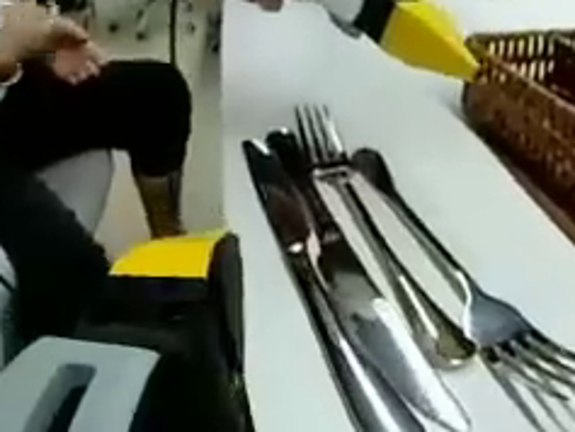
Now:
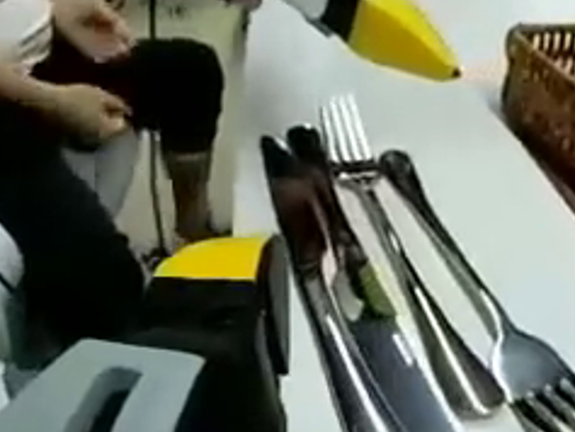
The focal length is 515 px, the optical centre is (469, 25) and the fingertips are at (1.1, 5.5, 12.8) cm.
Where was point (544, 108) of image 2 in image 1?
[502, 106]
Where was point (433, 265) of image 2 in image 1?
[406, 244]
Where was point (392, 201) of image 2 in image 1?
[366, 192]
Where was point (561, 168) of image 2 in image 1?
[518, 159]
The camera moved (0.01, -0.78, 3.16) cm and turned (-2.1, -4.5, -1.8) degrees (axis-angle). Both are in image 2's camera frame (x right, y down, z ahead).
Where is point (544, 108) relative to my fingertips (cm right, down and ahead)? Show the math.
Same point in image 1: (502, 106)
Lens distortion: small
With the camera's turn undone = (502, 106) rotated by (2.1, 4.5, 1.8) degrees = (540, 89)
Parallax in y = 89 - 108 = -19 px
Pixels from centre = 89 - 25 = 64 px
Depth = (focal length * move down - pixels from centre * move ahead) / parallax = (515 * (-0.78) - 64 * 3.16) / (-19) = (-401.7 - 202.24) / (-19) = -603.94 / (-19) = 31.8 cm
Right of the camera = (x - centre x) * depth / focal length = (544 - 469) * 31.8 / 515 = 4.6 cm
Down from the camera = (y - centre y) * depth / focal length = (108 - 25) * 31.8 / 515 = 5.1 cm
Offset = (right, down, depth) - fingertips = (4.6, 5.1, 31.8) - (1.1, 5.5, 12.8) = (3.5, -0.4, 19.0) cm
Between the fingers? no
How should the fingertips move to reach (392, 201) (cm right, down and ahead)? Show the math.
Same point in image 1: (366, 192)
Lens distortion: small
With the camera's turn undone = (366, 192) rotated by (2.1, 4.5, 1.8) degrees = (404, 167)
Parallax in y = 167 - 201 = -34 px
Pixels from centre = 167 - 25 = 142 px
Depth = (focal length * move down - pixels from centre * move ahead) / parallax = (515 * (-0.78) - 142 * 3.16) / (-34) = (-401.7 - 448.72) / (-34) = -850.42 / (-34) = 25.0 cm
Right of the camera ≈ -4.0 cm
Down from the camera ≈ 9.0 cm
Offset = (right, down, depth) - fingertips = (-4.0, 9.0, 25.0) - (1.1, 5.5, 12.8) = (-5.1, 3.5, 12.2) cm
Between the fingers? no
